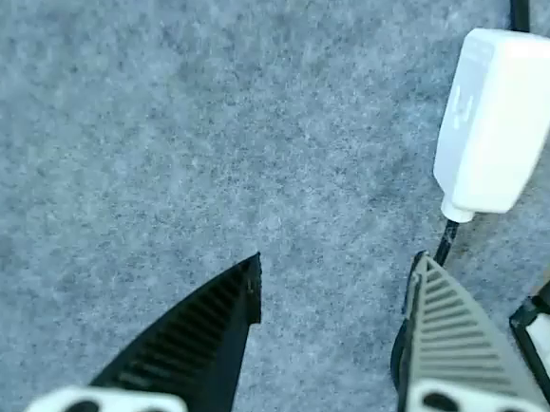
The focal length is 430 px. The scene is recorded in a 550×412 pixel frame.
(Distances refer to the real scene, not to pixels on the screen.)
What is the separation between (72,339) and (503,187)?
169 mm

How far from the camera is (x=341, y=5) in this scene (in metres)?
0.127

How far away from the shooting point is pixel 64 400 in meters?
0.074

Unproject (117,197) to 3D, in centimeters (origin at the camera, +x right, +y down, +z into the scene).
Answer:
(-5.5, -0.3, 15.1)

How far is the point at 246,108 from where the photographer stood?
139mm

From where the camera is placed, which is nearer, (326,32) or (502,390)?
(502,390)

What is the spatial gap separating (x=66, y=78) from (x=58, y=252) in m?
0.064

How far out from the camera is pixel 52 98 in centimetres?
13.7

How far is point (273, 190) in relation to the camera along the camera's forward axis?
5.94 inches

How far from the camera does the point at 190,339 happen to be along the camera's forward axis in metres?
0.095

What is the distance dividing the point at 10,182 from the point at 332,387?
15.2 centimetres

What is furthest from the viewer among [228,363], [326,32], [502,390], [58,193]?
[58,193]

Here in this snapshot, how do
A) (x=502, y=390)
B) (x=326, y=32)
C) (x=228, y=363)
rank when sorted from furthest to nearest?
1. (x=326, y=32)
2. (x=228, y=363)
3. (x=502, y=390)

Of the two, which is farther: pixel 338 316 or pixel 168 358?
pixel 338 316

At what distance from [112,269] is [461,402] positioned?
0.427 ft

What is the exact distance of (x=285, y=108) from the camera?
0.139 m

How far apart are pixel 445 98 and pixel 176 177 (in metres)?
0.093

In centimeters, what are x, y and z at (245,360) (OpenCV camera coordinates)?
(-1.3, 6.6, 18.3)

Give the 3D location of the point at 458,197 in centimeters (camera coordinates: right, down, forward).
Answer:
(5.5, -0.2, 12.8)

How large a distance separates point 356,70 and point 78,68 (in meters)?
0.085

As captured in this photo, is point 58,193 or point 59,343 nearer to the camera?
point 58,193

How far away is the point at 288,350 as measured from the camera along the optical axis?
182mm

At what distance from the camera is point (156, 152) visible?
0.145m
